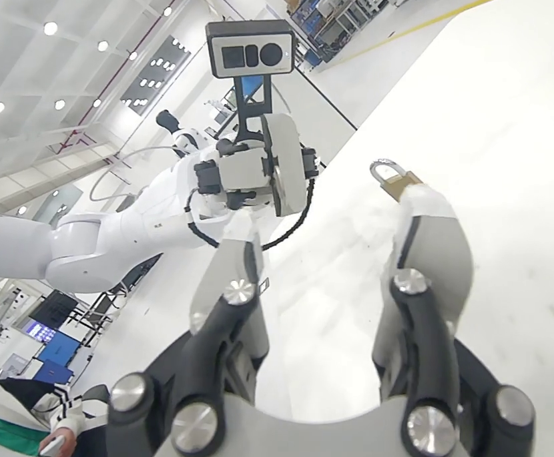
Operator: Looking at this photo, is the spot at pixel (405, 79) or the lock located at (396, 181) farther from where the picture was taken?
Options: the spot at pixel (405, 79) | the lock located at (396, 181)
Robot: the spot at pixel (405, 79)
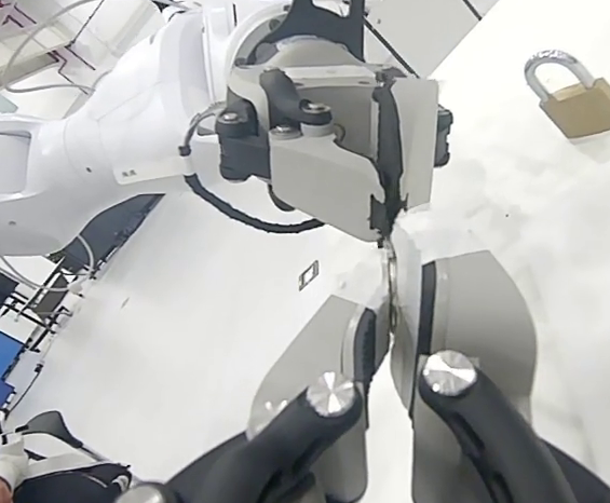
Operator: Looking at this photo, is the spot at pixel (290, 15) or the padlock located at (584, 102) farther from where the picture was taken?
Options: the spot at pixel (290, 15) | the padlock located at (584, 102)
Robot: the padlock located at (584, 102)
